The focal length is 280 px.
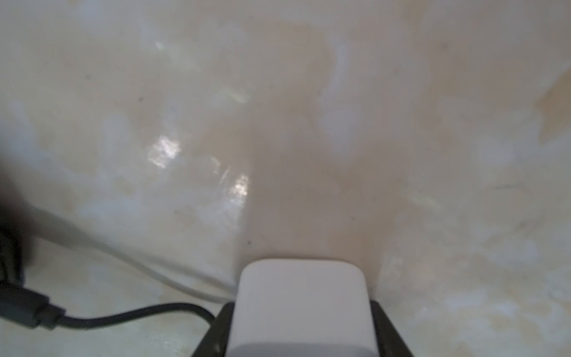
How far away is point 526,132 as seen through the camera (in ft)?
0.201

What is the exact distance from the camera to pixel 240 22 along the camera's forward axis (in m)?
0.058

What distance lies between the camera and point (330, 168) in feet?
0.239

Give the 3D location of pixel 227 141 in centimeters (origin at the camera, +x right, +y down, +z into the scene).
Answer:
(-1.4, -0.9, 7.3)

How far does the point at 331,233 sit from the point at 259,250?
0.076ft

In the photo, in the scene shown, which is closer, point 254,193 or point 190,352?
point 254,193

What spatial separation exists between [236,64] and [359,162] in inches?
1.44

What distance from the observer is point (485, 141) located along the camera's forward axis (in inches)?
2.51

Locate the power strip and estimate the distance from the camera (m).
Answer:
(297,319), 0.074 m

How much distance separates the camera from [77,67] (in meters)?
0.068

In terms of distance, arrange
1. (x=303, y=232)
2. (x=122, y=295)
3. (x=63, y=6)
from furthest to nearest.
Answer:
(x=122, y=295) > (x=303, y=232) > (x=63, y=6)

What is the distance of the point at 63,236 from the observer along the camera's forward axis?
0.098 meters

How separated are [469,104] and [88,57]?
87 millimetres

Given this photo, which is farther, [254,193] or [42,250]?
[42,250]

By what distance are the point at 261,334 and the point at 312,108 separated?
52 mm

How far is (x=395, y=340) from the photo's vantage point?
76 mm

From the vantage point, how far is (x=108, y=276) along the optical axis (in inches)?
4.15

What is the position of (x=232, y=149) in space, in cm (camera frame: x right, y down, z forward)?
(-1.3, -0.7, 7.4)
